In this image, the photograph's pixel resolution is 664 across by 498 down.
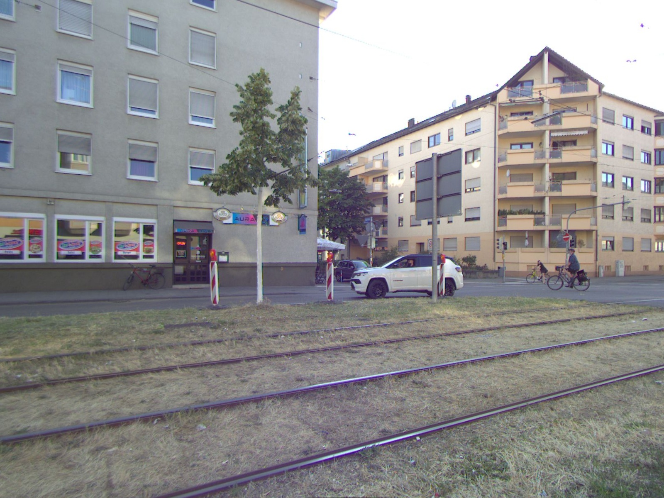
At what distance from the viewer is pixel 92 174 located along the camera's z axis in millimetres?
17494

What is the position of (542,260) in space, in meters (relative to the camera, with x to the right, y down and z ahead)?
(18.14, 0.95, 34.34)

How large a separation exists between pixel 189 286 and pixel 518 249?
92.0 ft

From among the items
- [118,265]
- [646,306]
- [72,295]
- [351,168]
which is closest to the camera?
[646,306]

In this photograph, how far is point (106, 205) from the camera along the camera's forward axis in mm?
17761

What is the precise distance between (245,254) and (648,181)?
41.2 metres

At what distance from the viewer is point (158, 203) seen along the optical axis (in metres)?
18.7

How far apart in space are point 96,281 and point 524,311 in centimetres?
1653

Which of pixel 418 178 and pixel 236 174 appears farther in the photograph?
pixel 418 178

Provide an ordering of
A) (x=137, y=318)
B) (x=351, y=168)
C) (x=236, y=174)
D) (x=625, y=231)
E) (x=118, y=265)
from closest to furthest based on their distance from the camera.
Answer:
(x=137, y=318) < (x=236, y=174) < (x=118, y=265) < (x=625, y=231) < (x=351, y=168)

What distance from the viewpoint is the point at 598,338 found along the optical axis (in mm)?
6773

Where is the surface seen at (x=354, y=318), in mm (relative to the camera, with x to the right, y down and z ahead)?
(479, 1425, 8653)

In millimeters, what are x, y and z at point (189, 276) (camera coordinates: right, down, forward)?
(-6707, 1232, 19570)

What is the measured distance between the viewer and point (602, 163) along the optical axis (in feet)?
117

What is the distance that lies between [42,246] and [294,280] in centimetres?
1091

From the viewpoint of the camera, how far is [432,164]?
39.6ft

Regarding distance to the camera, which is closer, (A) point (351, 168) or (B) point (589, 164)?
(B) point (589, 164)

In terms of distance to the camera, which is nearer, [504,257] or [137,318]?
[137,318]

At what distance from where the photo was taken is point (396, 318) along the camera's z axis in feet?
28.3

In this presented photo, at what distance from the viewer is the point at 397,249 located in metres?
49.8

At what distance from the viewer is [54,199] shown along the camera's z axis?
55.6ft

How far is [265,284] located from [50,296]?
8.87 metres

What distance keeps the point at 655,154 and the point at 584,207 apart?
12368 millimetres
